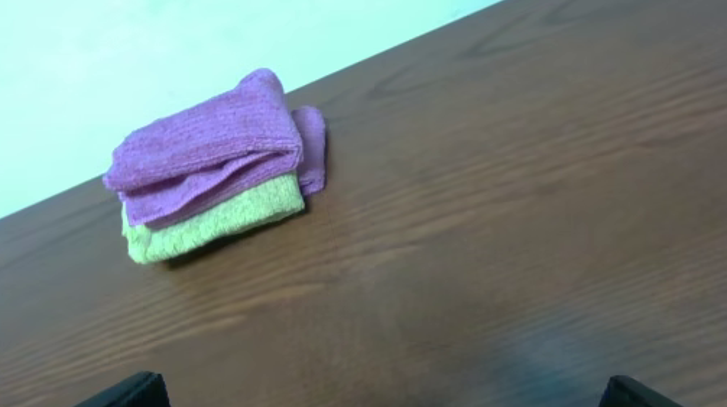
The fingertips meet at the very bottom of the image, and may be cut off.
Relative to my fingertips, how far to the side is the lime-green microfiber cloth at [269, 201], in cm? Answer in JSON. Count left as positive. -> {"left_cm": 8.7}
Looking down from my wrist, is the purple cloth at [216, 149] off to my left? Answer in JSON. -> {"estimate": true}
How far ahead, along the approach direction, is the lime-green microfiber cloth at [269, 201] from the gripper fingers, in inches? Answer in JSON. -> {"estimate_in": 10.9}
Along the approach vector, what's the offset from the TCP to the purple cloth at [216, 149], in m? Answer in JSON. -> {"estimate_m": 0.274}
